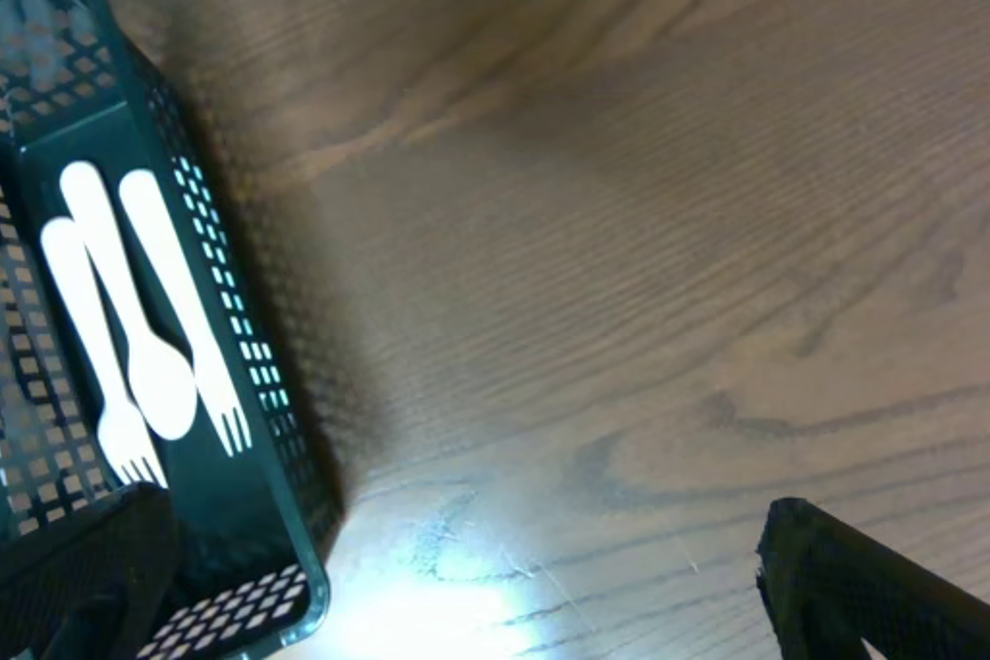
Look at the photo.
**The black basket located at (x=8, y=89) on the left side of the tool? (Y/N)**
Y

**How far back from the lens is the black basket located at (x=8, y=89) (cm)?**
around 30.4 cm

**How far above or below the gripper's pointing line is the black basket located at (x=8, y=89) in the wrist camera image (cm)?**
4.3 cm up

